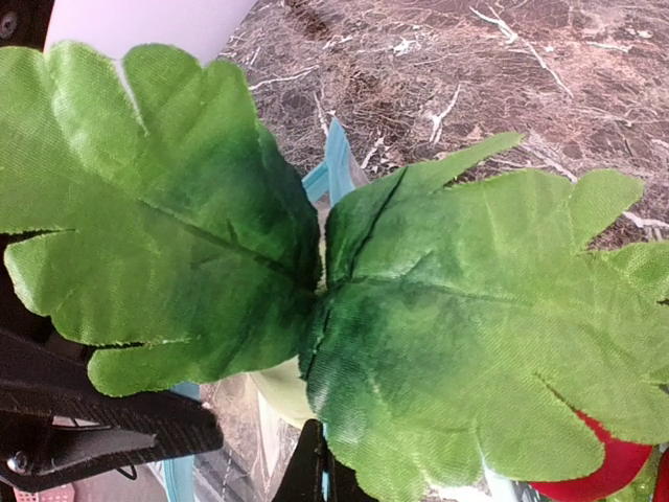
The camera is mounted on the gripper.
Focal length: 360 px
If I'm looking through this camera, how far away is the spot at pixel (321, 443) (mm)? Digits only.
Answer:
79
Between the spot at pixel (151, 413) and the spot at pixel (200, 40), what's closest to the camera?
Answer:
spot at pixel (151, 413)
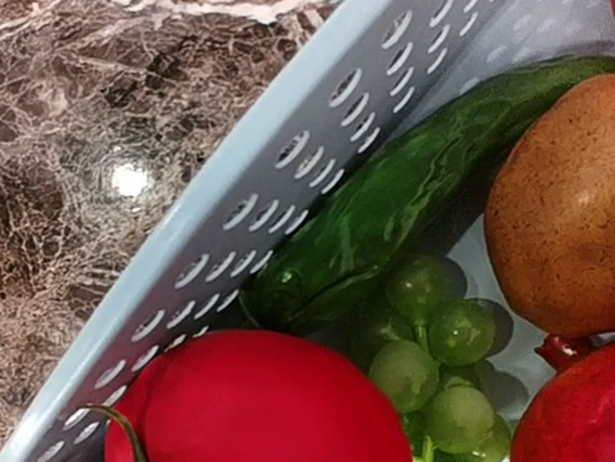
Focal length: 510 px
If I'm looking through this camera, how far away is the spot at pixel (609, 395) (mm)? Digits only.
Answer:
98
Between the spot at pixel (334, 385) and the spot at pixel (25, 18), what's closest to the camera?
Answer:
spot at pixel (334, 385)
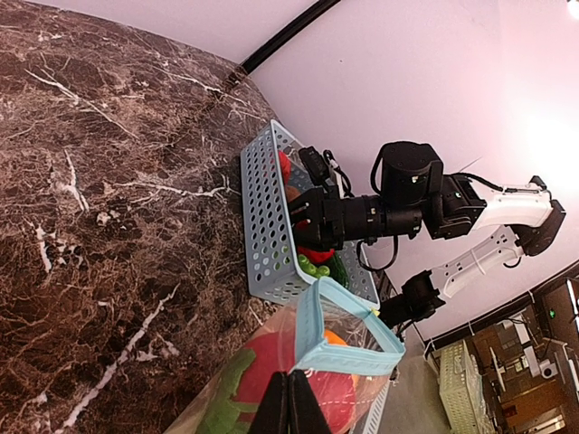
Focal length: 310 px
If I'm looking through this camera, how far away is the spot at pixel (55, 38) (mm)? Digits only.
Answer:
290
Between the spot at pixel (310, 196) and the spot at pixel (428, 122), what's closest to the camera?
Answer:
spot at pixel (310, 196)
